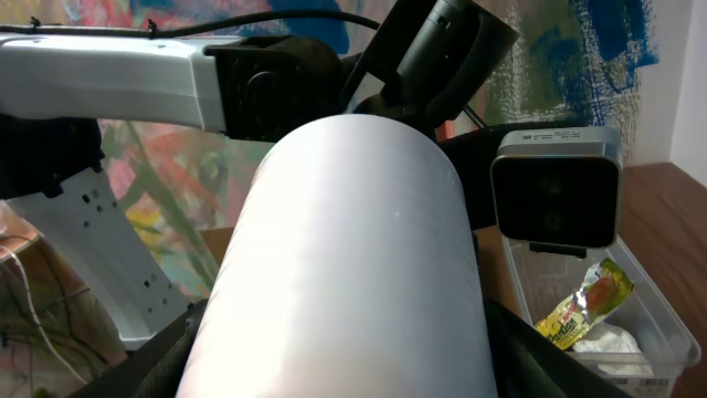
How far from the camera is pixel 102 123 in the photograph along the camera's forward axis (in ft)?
3.31

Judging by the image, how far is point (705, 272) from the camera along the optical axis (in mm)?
478

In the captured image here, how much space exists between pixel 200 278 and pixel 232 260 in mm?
1281

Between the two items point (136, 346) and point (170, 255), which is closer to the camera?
point (136, 346)

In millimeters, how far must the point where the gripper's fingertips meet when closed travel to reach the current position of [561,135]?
107

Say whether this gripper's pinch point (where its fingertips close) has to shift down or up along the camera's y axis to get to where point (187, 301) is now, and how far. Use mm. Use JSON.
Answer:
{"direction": "down", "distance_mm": 90}

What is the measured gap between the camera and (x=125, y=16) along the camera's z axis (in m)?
0.83

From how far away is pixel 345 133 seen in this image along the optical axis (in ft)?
0.33

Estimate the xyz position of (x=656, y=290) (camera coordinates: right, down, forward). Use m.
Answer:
(0.312, 0.094, 0.360)

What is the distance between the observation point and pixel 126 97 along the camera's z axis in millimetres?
233

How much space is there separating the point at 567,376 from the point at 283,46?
0.21m

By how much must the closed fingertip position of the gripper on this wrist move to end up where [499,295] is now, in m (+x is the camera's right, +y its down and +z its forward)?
(0.223, 0.112, 0.436)

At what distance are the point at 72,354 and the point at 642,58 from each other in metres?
1.88

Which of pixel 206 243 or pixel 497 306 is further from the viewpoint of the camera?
pixel 206 243

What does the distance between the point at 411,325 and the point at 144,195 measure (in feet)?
4.03

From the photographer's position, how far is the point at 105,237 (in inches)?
13.40

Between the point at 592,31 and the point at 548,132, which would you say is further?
the point at 592,31

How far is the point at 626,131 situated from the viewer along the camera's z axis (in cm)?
70.7

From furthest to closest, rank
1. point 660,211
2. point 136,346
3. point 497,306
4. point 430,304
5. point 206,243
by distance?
point 206,243 → point 660,211 → point 136,346 → point 497,306 → point 430,304

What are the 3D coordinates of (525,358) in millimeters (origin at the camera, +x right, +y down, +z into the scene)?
(36, 34, 74)

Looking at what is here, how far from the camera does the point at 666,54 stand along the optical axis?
0.64 m

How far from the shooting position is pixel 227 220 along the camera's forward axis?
1078mm

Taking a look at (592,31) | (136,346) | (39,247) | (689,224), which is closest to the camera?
(136,346)

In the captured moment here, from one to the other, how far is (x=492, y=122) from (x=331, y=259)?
2.511 ft

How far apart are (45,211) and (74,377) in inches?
55.14

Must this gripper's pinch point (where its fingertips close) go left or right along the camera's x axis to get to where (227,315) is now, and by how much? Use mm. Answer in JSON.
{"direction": "left", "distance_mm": 25}

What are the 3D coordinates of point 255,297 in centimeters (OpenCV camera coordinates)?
(-1.9, 2.0, 7.0)
